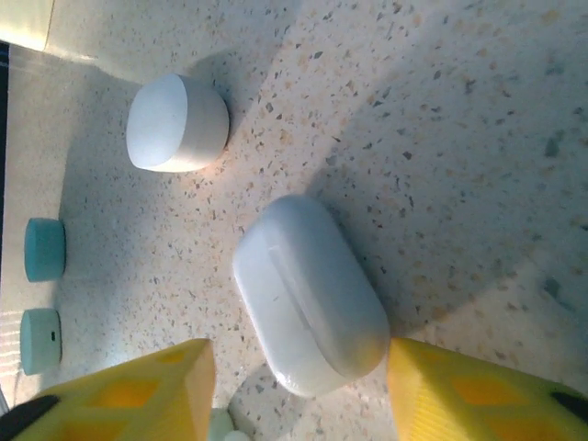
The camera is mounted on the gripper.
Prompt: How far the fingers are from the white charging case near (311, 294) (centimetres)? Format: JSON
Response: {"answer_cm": 1.7}

